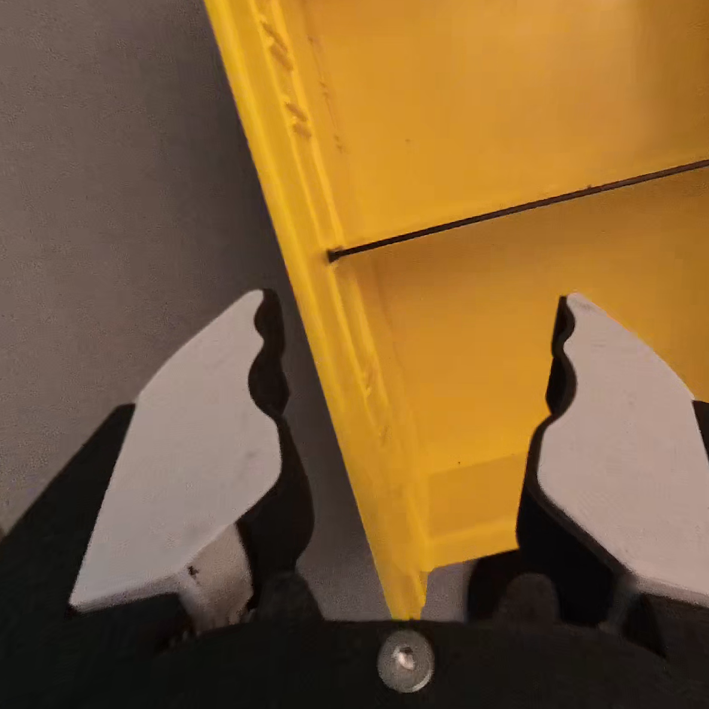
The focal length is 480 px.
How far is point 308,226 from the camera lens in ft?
0.48

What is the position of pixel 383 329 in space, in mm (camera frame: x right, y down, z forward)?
(16, -13, 229)

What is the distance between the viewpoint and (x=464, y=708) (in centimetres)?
4.8

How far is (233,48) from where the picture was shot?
0.12 metres

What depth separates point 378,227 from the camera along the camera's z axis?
0.23 meters

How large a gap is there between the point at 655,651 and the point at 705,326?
23.2cm

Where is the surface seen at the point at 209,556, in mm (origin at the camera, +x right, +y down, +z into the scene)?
(-18, 26, 69)

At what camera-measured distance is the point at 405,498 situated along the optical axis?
0.20m

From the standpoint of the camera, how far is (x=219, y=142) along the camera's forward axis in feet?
0.75

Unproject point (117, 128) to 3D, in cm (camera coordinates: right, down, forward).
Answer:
(-10.5, -10.4, 23.1)

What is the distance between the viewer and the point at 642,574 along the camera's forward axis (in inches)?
2.30

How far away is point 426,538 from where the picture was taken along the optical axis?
0.22 metres

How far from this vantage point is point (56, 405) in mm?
273
